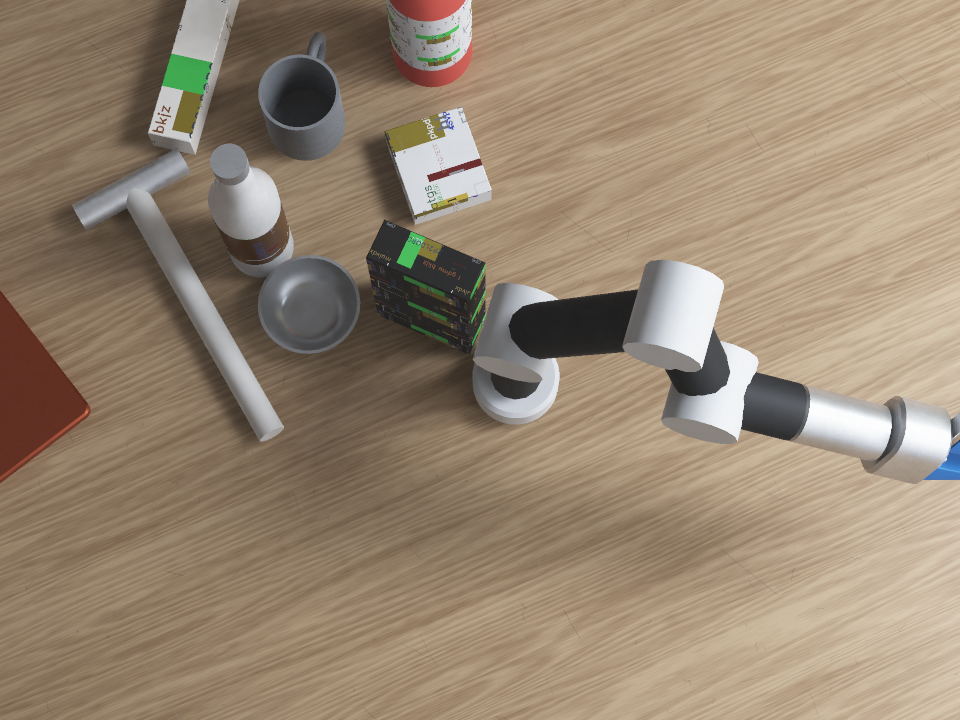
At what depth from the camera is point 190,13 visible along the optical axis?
1.778m

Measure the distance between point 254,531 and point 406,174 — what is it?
0.354 m

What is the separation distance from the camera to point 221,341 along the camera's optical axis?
171.1 centimetres

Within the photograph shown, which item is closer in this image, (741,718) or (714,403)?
(714,403)

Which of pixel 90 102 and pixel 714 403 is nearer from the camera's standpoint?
pixel 714 403

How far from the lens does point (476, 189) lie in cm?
174.1

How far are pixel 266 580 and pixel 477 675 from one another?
0.205 metres

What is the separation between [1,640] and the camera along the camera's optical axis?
1.673 metres

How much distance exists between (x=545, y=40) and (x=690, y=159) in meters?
0.181

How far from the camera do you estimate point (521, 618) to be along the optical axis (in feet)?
5.498

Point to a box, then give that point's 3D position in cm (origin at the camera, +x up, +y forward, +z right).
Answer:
[427,286], at (6.1, 157.0, -4.3)

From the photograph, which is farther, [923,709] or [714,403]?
[923,709]

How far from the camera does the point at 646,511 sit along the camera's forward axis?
169.8 centimetres

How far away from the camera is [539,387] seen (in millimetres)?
1690

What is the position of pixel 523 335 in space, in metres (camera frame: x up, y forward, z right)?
(0.019, 1.506, 0.034)

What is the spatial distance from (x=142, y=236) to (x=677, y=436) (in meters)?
0.527

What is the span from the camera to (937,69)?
1.800 m

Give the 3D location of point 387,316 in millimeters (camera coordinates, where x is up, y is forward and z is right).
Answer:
(40, 1731, -84)

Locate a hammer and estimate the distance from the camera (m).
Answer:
(182, 277), 1.726 m
